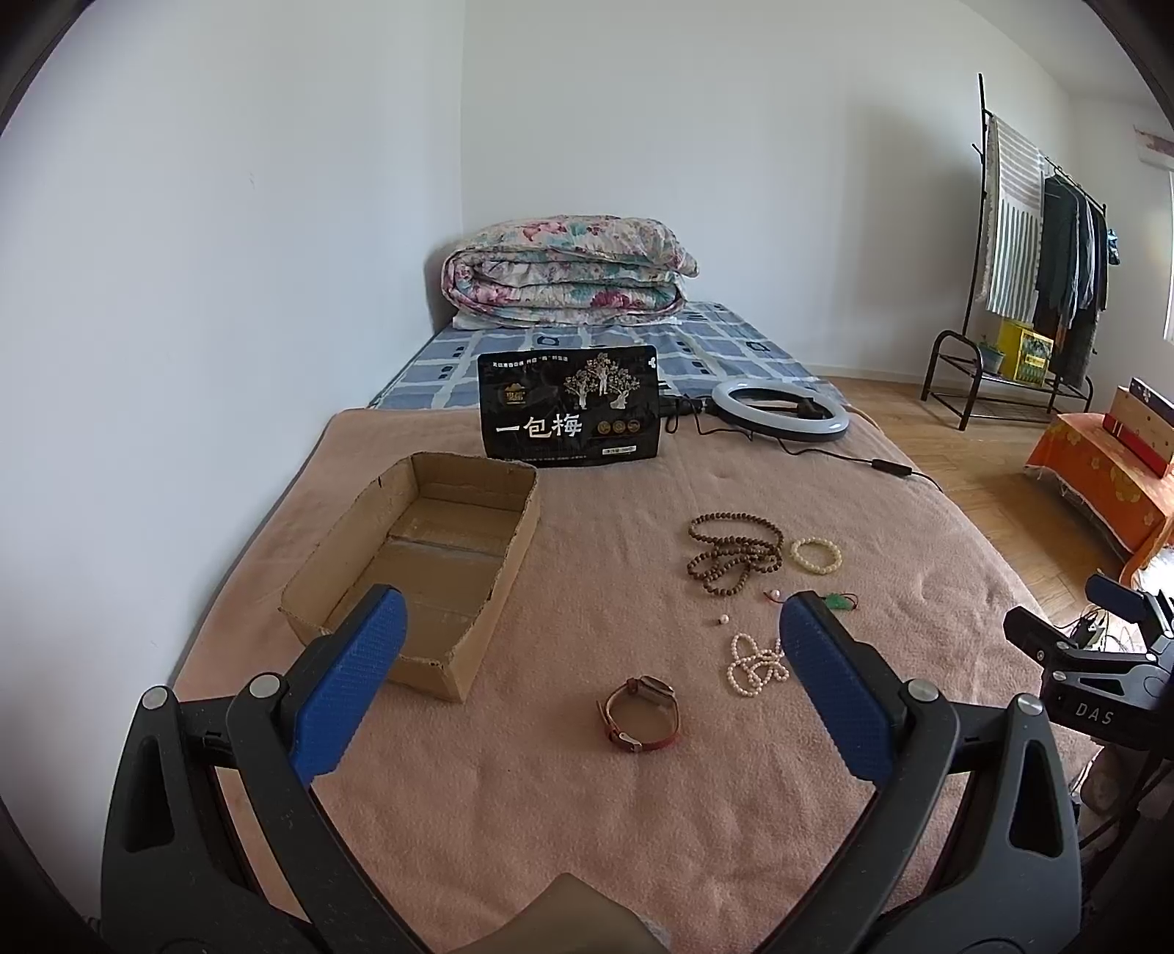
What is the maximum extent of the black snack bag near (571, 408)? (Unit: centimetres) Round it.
about 24 centimetres
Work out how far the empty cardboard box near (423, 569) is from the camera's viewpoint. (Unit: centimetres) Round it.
about 42 centimetres
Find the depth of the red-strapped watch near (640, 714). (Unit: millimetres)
about 302 millimetres
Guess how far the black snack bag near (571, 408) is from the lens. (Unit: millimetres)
about 588 millimetres
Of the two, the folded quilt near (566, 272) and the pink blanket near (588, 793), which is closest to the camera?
the pink blanket
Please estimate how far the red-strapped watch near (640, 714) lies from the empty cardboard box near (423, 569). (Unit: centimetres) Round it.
about 25 centimetres
